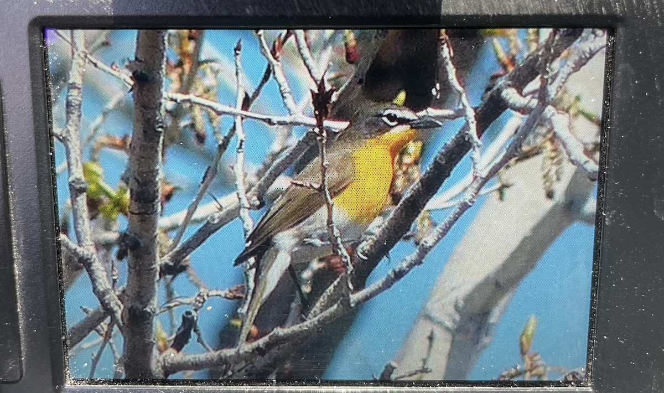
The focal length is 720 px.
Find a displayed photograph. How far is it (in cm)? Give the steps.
Location: (326, 203)
Opposite edges: (56, 203), (597, 203)
Apparent size = 597 - 56 = 541 px
True size: about 6.3 cm
Distance = focal length * true size / apparent size = 720 * 6.3 / 541 = 8.4 cm
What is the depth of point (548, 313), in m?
0.09
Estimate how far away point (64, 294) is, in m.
0.09
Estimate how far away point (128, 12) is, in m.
0.08
